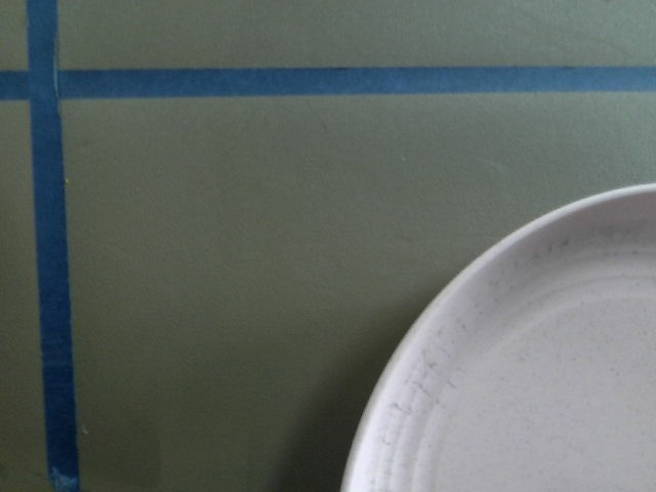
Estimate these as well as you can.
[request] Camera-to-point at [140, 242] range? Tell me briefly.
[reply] The point at [140, 242] is at a depth of 16.5 centimetres.
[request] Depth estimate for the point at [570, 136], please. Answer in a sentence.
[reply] Looking through the camera, the point at [570, 136] is about 18.6 centimetres away.
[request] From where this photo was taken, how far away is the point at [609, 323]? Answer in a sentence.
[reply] The distance between the lens and the point at [609, 323] is 17.5 centimetres.
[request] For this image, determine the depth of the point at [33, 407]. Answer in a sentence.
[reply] The point at [33, 407] lies at roughly 16.0 centimetres from the camera.
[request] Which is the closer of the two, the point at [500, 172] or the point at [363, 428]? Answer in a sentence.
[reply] Of the point at [500, 172] and the point at [363, 428], the one in front from the camera's view is the point at [363, 428].
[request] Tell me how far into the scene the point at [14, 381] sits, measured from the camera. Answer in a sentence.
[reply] The point at [14, 381] appears at a camera distance of 15.9 centimetres.
